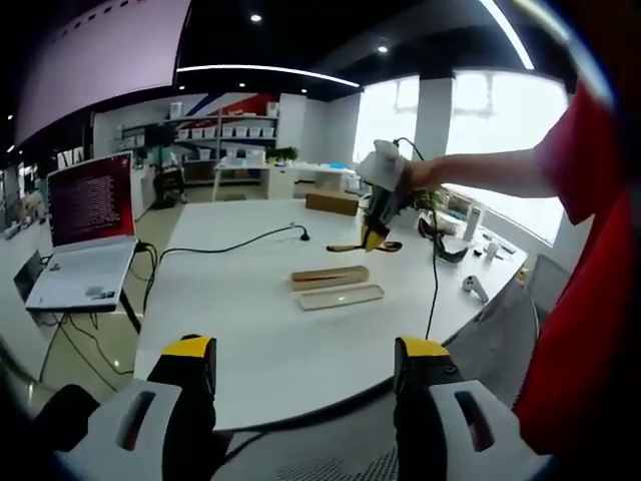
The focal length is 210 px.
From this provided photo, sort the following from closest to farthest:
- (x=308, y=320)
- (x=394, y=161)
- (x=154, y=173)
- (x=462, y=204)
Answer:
(x=394, y=161), (x=308, y=320), (x=462, y=204), (x=154, y=173)

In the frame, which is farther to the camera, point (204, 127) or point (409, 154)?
point (204, 127)

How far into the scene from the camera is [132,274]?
1688mm

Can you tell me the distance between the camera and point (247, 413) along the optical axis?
24.2 cm

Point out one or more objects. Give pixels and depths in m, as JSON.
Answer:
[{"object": "white table", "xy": [250, 331], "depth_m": 0.404}, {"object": "open wooden cutlery case", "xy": [330, 276], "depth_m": 0.606}]

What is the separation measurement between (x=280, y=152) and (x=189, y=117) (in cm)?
357.5

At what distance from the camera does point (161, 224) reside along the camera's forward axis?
2760 mm

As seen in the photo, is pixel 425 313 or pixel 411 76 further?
pixel 411 76

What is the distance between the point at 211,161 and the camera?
5031 millimetres

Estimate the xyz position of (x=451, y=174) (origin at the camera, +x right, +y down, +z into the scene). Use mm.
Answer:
(238, -116, 295)

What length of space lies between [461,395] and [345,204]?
1160 mm

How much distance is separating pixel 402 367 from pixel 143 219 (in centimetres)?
414.9

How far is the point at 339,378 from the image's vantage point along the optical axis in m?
0.327

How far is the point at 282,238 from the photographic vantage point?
818 mm

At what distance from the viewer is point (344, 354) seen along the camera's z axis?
1.242ft

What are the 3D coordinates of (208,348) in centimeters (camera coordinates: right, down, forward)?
(-5.2, 5.3, 8.7)

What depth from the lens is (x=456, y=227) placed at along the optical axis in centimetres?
112.0

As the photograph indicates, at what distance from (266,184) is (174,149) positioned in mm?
3743
